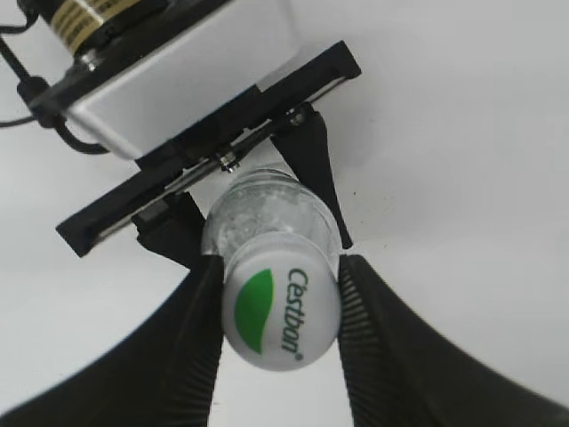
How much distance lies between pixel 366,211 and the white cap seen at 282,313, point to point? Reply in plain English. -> The distance of pixel 366,211 from the white cap seen at 282,313 is about 192 millimeters.
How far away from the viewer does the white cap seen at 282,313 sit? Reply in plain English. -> In this image, the depth of the white cap seen at 282,313 is roughly 104 millimeters.
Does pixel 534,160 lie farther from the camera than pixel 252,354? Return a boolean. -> true
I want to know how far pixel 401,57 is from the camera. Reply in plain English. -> Pixel 401,57 has a depth from the camera of 275 millimeters.
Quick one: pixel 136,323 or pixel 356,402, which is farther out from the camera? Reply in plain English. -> Given pixel 356,402 and pixel 136,323, the farther one from the lens is pixel 136,323.
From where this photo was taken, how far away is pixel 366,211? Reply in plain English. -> The depth of pixel 366,211 is 287 millimeters.
